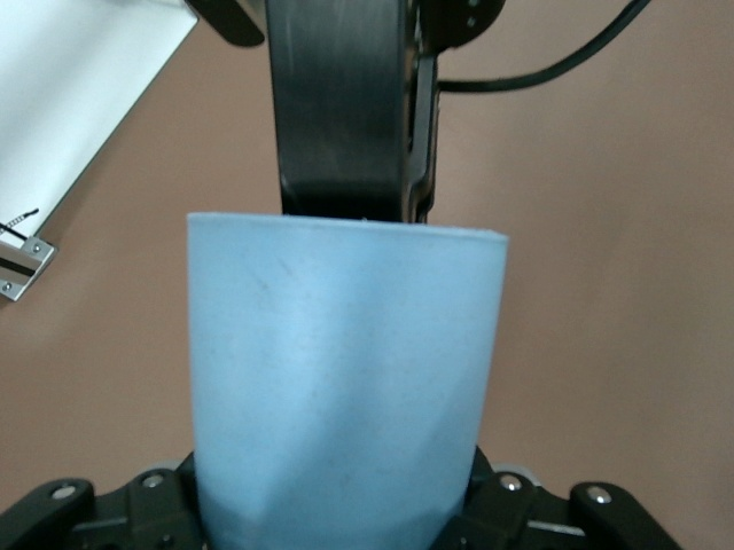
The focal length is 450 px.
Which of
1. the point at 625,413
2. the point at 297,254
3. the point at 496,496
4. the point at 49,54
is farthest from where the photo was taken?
the point at 49,54

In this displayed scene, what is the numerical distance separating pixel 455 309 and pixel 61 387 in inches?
23.90

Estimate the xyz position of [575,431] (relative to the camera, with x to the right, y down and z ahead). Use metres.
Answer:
(0.244, 0.181, 0.527)

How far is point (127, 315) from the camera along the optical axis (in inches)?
21.93

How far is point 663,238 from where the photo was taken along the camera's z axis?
0.59 meters

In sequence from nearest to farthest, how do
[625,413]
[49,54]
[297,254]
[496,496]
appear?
[297,254] → [496,496] → [625,413] → [49,54]

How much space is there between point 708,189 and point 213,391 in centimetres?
73.2

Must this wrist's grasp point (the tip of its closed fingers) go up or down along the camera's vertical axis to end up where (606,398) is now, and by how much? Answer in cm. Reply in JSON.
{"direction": "down", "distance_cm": 8.2}

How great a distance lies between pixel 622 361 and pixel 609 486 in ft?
1.69

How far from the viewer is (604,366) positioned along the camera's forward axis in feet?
1.79

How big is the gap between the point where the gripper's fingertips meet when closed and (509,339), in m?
0.43

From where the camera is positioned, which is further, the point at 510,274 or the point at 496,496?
the point at 510,274

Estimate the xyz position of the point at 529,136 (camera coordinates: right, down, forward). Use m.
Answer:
(0.225, -0.203, 0.626)

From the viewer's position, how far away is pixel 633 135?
629mm

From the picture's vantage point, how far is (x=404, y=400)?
87mm

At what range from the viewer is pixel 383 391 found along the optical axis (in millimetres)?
85

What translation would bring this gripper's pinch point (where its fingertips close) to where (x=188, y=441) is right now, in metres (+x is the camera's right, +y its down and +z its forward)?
(-0.205, 0.129, 0.357)

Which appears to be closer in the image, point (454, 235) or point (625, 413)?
point (454, 235)

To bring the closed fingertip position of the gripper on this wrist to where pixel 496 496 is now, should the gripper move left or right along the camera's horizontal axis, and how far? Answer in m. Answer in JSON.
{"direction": "right", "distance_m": 0.040}

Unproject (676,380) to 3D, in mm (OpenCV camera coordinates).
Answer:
(377, 125, 543)

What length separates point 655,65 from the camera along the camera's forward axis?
660 mm

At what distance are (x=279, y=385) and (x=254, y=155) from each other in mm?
582

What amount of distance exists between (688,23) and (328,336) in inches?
34.50

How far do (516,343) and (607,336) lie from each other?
0.12m

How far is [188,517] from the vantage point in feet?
0.30

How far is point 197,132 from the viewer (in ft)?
2.04
